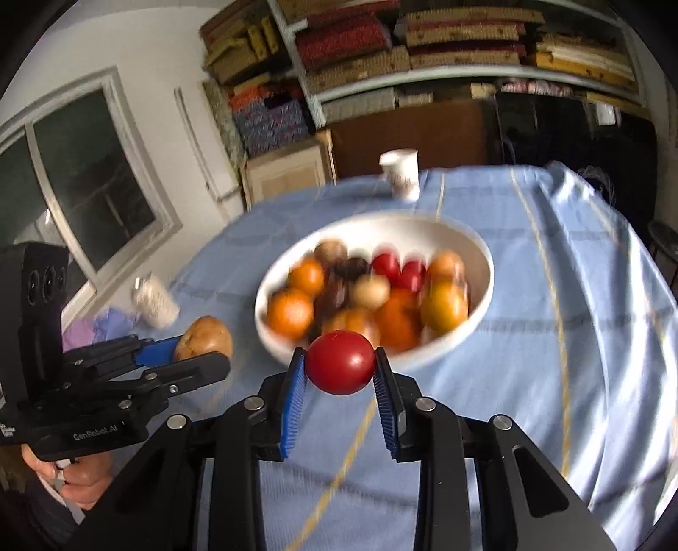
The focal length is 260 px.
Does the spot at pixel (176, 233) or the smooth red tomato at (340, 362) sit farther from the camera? spot at pixel (176, 233)
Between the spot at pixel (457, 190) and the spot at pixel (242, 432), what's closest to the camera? spot at pixel (242, 432)
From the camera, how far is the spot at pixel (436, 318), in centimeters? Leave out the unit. 17.4
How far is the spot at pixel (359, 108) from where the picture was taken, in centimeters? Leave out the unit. 111.3
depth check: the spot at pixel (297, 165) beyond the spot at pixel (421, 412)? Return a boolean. true
